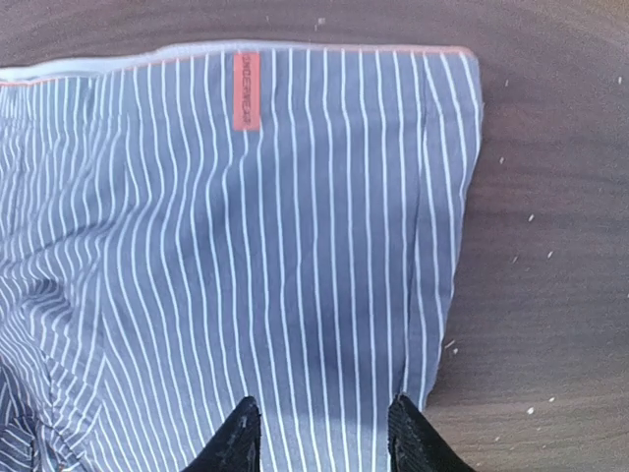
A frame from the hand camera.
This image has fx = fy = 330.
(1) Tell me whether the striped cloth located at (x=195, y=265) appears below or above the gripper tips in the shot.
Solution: above
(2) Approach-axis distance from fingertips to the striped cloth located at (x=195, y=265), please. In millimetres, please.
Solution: 44
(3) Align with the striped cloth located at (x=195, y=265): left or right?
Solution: left
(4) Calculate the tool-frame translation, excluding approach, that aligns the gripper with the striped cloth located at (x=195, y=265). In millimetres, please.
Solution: 49 to the left and 28 up
